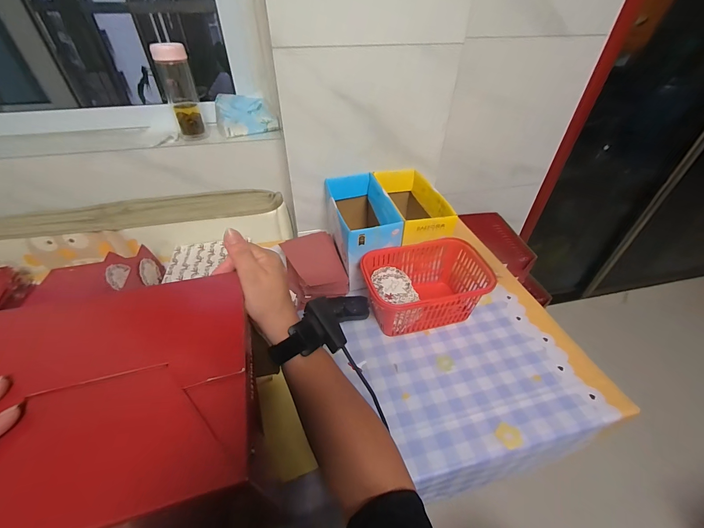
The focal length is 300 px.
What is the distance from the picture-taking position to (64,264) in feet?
2.280

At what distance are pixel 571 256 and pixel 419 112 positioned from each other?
1354 millimetres

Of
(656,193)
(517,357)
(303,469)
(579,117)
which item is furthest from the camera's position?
(656,193)

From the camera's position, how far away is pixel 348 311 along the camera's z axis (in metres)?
0.596

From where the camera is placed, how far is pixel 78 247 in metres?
0.677

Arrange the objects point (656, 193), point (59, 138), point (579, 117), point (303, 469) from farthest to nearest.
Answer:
point (656, 193) → point (579, 117) → point (59, 138) → point (303, 469)

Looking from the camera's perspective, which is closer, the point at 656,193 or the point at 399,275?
the point at 399,275

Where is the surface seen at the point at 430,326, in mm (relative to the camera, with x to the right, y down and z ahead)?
(149, 118, 582)

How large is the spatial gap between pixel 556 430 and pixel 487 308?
234mm

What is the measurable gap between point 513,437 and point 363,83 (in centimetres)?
69.3

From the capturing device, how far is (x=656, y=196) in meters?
1.303

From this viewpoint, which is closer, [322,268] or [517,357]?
[517,357]

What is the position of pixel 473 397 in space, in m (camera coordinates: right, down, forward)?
(0.195, 0.213, 0.487)

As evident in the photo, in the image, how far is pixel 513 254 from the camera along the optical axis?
2.833 ft

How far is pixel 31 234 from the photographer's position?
662 mm

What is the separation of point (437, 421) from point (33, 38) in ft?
3.717

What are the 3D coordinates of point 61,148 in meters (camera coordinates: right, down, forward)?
(-0.662, -0.263, 0.693)

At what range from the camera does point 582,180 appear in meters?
1.392

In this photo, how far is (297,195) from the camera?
2.371 ft

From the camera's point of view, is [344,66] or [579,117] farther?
[579,117]

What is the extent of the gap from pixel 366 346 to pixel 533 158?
0.822 meters

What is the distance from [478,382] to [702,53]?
140.9 centimetres

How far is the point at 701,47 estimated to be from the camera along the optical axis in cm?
101.7
